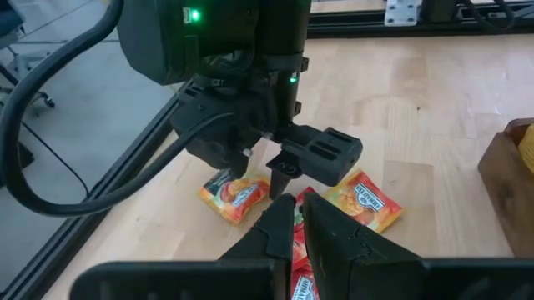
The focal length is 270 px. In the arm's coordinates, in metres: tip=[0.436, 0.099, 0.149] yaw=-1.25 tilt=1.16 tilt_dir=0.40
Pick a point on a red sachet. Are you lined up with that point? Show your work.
Red sachet: pixel (304, 282)
Going straight down, the gripper lands: below the image
Gap right in the image ≈ -0.005 m
Gap up in the image ≈ 0.017 m
Image right, in the arm's axes = (cos(yaw), sin(yaw)) = (cos(-1.25), sin(-1.25)) = (0.315, -0.949)
Image up, in the arm's axes = (-sin(yaw), cos(yaw)) = (0.949, 0.315)
Move = gap right × image right + gap up × image up = -0.005 × (0.315, -0.949) + 0.017 × (0.949, 0.315) = (0.015, 0.010) m
New position = tip + move = (0.436, 0.099) + (0.015, 0.010) = (0.451, 0.109) m
Distance to move = √(0.015² + 0.010²) = 0.018 m
Lined up (within 0.02 m)? 0.018 < 0.02, so yes
